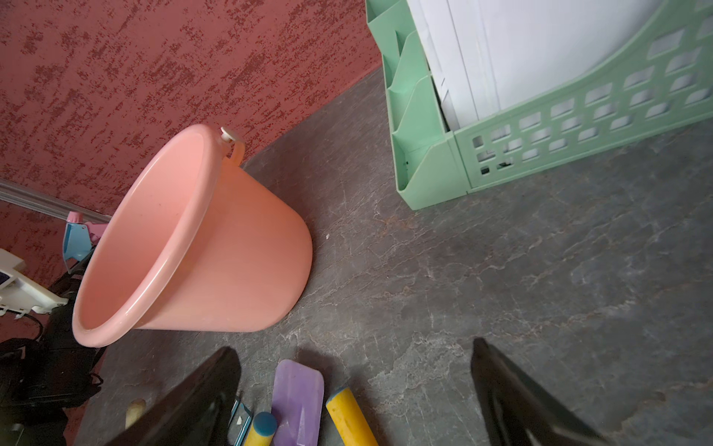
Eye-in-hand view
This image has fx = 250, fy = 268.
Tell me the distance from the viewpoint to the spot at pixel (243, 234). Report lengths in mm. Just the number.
239
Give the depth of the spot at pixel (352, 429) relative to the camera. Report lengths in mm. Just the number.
214
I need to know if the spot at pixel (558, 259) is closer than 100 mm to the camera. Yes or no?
no
